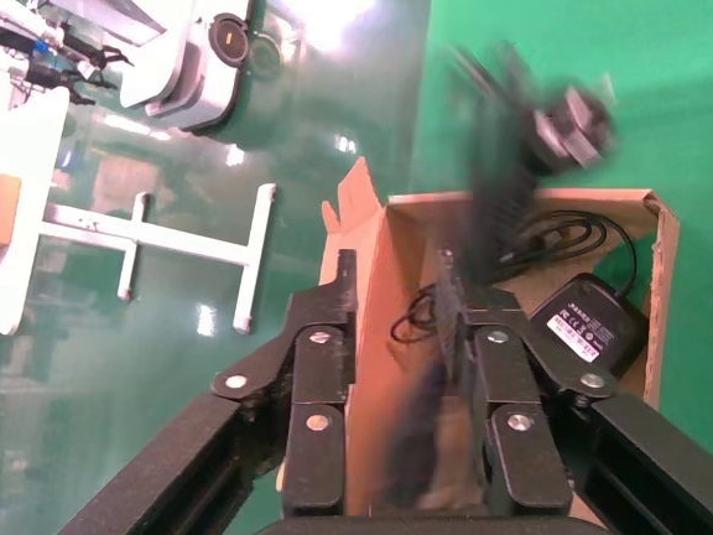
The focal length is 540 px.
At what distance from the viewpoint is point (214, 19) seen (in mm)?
2036

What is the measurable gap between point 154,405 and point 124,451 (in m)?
0.264

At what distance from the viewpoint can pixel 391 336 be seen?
1.306 ft

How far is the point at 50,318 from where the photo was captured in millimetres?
2904

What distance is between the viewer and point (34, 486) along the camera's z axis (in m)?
2.643

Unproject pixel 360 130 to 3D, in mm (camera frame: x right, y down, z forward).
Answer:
(13, -419, 1645)

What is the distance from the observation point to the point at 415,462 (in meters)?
0.385

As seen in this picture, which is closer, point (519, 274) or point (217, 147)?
point (519, 274)

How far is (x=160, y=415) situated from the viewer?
6.647ft

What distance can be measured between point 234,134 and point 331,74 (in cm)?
51.3

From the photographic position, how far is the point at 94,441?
233.3 centimetres

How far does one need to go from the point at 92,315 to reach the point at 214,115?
1173mm

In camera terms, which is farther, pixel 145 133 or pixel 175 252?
pixel 145 133

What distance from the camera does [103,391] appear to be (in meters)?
2.364

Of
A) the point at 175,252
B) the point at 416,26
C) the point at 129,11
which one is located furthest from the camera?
the point at 175,252

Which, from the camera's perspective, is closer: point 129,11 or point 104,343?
point 129,11

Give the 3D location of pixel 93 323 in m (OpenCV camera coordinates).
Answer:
(-1.244, 0.266, 2.560)

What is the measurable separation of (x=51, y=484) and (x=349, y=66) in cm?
231.8

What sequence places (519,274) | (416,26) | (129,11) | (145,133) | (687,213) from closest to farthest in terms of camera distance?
1. (687,213)
2. (519,274)
3. (416,26)
4. (129,11)
5. (145,133)

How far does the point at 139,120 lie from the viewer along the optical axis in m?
2.695

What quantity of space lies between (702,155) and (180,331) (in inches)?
78.28

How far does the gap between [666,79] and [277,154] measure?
5.497 ft

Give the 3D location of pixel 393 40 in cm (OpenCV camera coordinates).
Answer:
(11.1, -69.3, 163.2)
